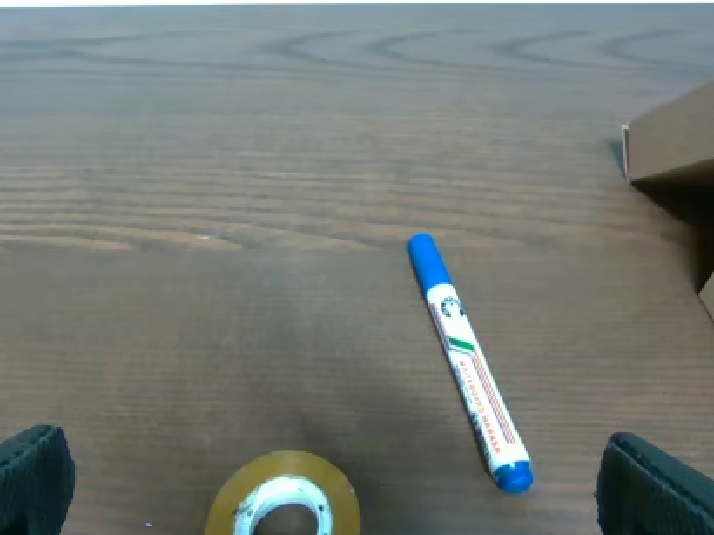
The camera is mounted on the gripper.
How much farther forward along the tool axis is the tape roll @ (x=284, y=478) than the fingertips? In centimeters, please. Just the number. 8.7
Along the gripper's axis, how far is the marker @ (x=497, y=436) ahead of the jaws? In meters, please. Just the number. 0.105
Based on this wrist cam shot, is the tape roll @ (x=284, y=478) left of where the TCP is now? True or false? true
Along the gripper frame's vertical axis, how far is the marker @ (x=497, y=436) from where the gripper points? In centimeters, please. down: 9.3
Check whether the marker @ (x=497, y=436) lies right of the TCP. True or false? true
